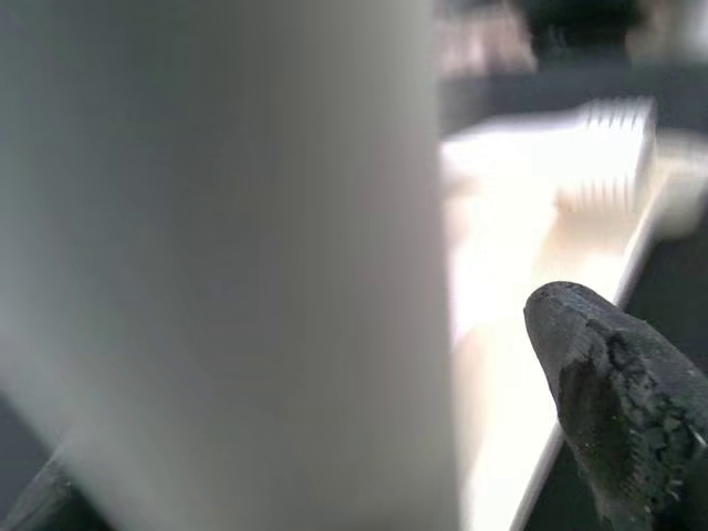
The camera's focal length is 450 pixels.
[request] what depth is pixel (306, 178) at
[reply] Around 5.2 cm.
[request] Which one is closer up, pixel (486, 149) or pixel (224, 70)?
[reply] Pixel (224, 70).
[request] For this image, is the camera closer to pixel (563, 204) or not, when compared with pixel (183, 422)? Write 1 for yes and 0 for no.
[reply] 0
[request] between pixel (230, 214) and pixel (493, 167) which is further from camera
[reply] Pixel (493, 167).
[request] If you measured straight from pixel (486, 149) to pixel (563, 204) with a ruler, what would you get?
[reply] Around 5.8 cm.
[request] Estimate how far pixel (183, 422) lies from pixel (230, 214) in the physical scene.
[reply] Around 2.7 cm.
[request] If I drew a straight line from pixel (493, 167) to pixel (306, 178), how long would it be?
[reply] Around 25.2 cm.
